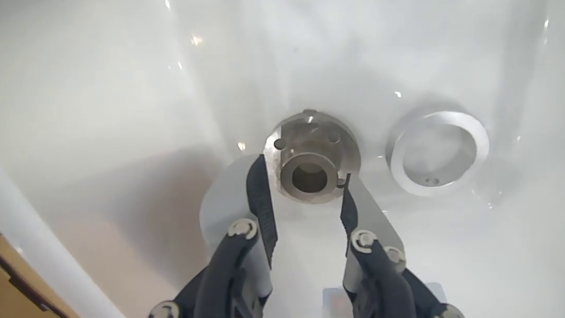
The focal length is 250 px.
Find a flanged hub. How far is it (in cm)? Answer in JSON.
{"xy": [311, 138], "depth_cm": 13.5}
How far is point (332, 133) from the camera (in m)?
0.13
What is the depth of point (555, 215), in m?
0.15
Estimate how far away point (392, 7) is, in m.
0.11
